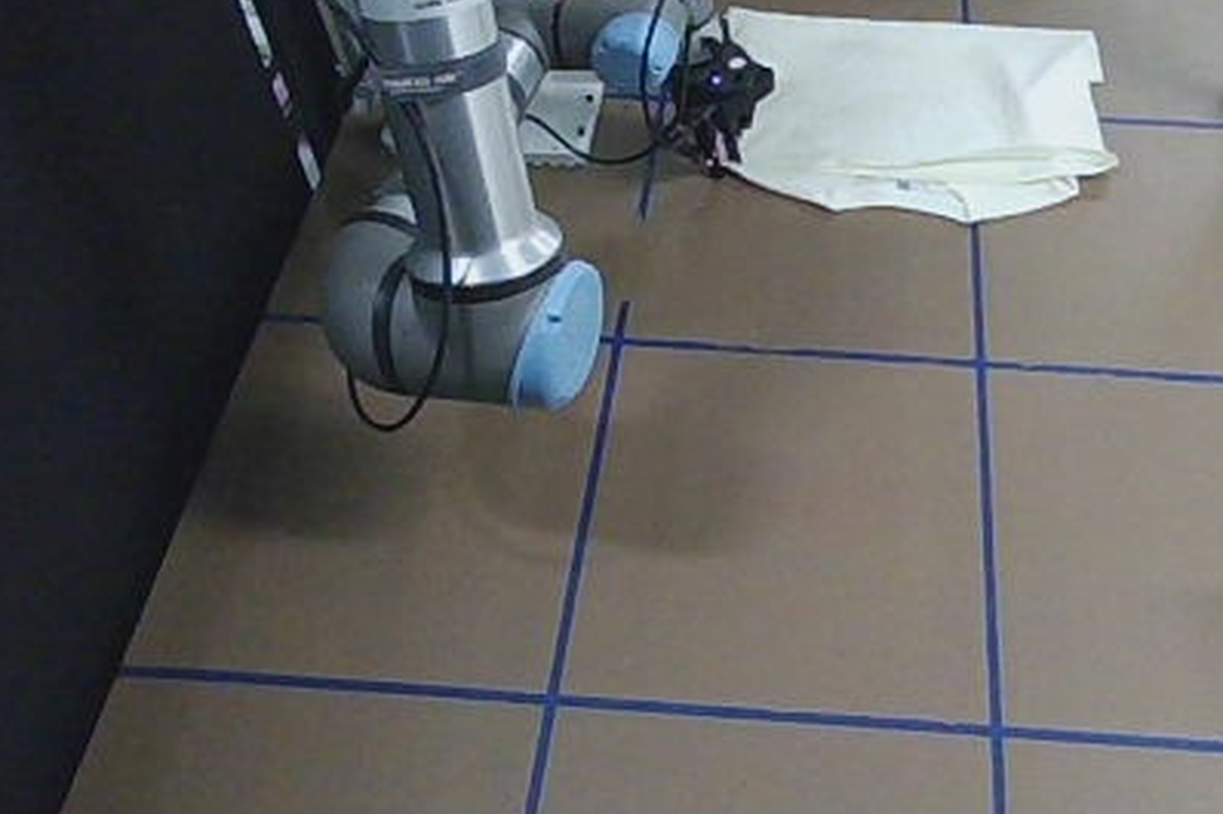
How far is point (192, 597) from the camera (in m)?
1.074
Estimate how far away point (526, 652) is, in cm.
105.0
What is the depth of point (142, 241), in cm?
109.9
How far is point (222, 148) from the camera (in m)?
1.239
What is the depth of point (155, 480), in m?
1.162
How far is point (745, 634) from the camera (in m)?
1.057
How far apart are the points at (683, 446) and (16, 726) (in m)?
0.633
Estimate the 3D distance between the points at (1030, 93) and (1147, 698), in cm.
78.0
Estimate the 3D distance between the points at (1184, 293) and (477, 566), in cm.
83.0
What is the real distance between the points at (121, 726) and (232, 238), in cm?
54.2
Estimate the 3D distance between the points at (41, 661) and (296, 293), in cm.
46.2
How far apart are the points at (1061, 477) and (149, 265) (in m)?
0.934
